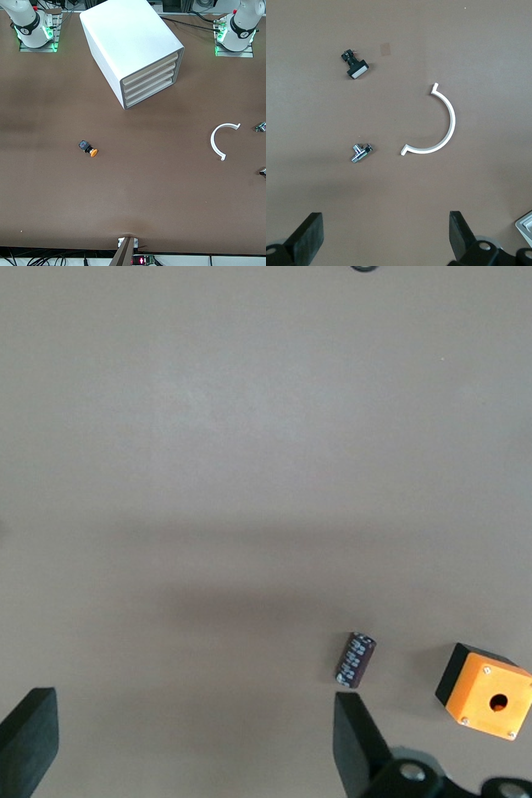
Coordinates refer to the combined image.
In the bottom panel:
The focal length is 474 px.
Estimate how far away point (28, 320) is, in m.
0.527
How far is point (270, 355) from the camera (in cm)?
53.1
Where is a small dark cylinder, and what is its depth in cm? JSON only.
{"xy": [357, 659], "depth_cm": 55.8}
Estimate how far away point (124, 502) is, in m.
0.557
